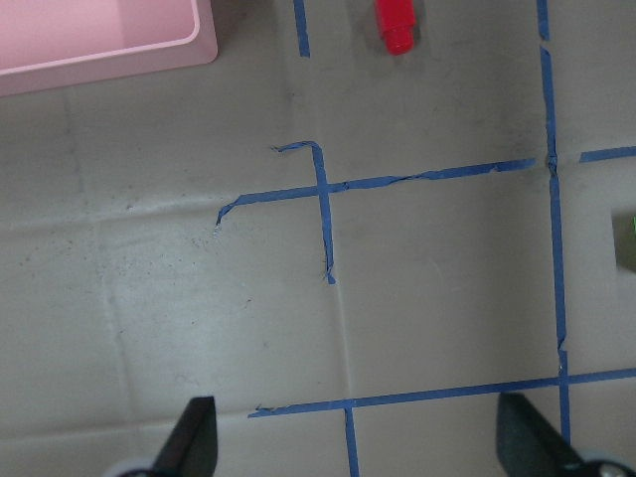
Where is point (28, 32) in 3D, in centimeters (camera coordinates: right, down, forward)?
(-29.8, -21.1, 46.8)

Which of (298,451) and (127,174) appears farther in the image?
(298,451)

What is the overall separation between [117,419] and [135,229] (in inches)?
8.80

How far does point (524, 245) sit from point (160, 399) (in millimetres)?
436

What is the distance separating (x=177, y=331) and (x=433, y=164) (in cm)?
33.2

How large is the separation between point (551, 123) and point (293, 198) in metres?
0.275

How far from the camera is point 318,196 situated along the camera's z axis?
0.488 m

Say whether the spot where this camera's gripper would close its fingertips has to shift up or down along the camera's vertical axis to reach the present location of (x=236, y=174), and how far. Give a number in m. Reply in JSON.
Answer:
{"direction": "up", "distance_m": 0.125}

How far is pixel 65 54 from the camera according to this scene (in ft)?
1.545

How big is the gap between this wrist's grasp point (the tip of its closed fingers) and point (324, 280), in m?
0.341

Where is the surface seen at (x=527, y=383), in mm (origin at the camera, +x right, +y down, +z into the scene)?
(229, 160, 511)

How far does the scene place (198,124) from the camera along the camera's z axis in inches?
18.94

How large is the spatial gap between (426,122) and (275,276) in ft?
0.743

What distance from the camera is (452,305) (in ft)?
1.644

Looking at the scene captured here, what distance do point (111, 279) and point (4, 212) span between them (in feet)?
0.447

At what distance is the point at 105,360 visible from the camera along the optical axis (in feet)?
1.707

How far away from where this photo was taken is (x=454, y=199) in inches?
19.09

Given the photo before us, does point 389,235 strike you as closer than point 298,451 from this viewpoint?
Yes

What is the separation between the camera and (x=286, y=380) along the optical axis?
51.8cm

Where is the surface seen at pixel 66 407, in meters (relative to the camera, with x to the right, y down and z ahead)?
(-0.292, 0.195, 0.530)

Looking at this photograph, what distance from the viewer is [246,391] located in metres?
0.521

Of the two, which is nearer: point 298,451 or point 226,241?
point 226,241

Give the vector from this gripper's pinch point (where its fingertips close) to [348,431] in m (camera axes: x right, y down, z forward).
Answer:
(0.020, 0.162, 0.364)

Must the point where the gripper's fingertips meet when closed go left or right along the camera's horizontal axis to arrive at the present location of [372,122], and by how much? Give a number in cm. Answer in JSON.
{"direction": "right", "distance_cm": 4.2}

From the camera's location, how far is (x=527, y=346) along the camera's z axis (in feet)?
1.657
